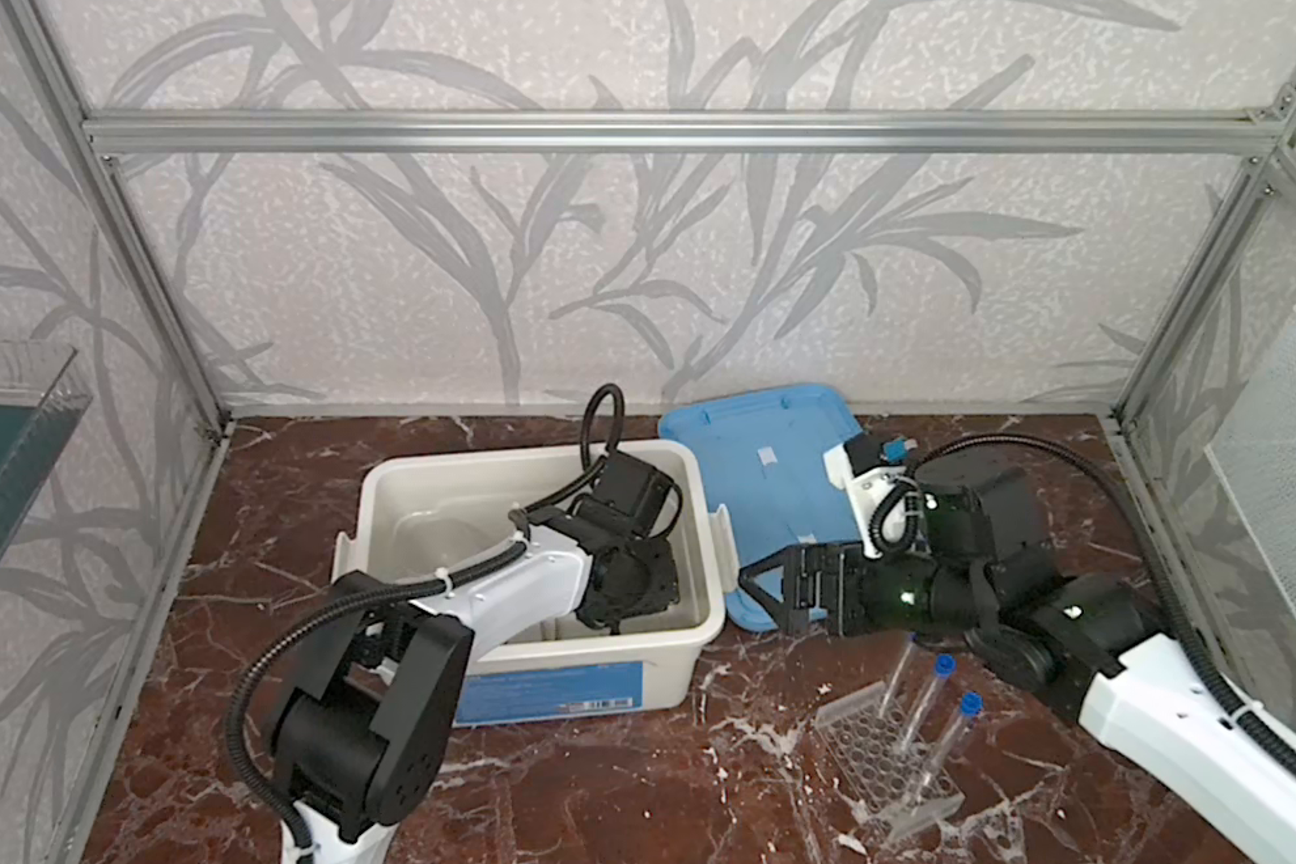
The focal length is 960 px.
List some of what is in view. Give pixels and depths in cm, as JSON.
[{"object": "clear test tube rack", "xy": [884, 770], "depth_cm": 90.9}]
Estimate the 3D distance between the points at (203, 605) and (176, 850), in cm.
27.1
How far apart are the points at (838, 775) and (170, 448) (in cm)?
88.1
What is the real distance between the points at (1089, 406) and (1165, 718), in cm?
87.4
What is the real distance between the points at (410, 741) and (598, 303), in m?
0.72
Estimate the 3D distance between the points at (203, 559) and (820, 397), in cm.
77.5
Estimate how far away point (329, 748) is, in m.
0.56
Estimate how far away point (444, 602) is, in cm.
59.4
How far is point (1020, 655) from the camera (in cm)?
55.5
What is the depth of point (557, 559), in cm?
70.2
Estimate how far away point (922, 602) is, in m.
0.65
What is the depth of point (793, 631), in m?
0.69
